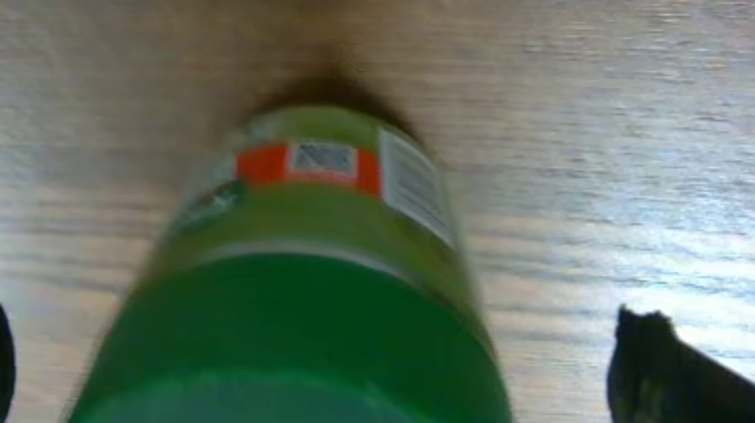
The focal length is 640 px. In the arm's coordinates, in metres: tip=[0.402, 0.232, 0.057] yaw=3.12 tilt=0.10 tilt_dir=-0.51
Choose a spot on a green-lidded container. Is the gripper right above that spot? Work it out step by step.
Green-lidded container: pixel (297, 359)
Where the gripper would land: (293, 355)
Offset right in the picture ≈ 0.002 m
Offset up in the picture ≈ 0.014 m
Picture right, in the arm's axes = (cos(yaw), sin(yaw)) = (cos(3.12), sin(3.12)) = (-1.000, 0.022)
Picture up, in the arm's axes = (-sin(yaw), cos(yaw)) = (-0.022, -1.000)
Move = offset right × picture right + offset up × picture up = 0.002 × (-1.000, 0.022) + 0.014 × (-0.022, -1.000) = (-0.002, -0.014) m
Target = tip + move = (0.402, 0.232) + (-0.002, -0.014) = (0.400, 0.218) m
Distance to move = √((-0.002)² + (-0.014)²) = 0.014 m
Lined up (within 0.02 m)? 0.014 < 0.02, so yes
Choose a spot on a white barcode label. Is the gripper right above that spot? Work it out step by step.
White barcode label: pixel (324, 159)
Where the gripper would land: (293, 355)
Offset right in the picture ≈ 0.003 m
Offset up in the picture ≈ 0.018 m
Picture right, in the arm's axes = (cos(yaw), sin(yaw)) = (cos(3.12), sin(3.12)) = (-1.000, 0.022)
Picture up, in the arm's axes = (-sin(yaw), cos(yaw)) = (-0.022, -1.000)
Move = offset right × picture right + offset up × picture up = 0.003 × (-1.000, 0.022) + 0.018 × (-0.022, -1.000) = (-0.003, -0.018) m
Target = tip + move = (0.402, 0.232) + (-0.003, -0.018) = (0.399, 0.214) m
Distance to move = √((-0.003)² + (-0.018)²) = 0.018 m
Lined up (within 0.02 m)? 0.018 < 0.02, so yes
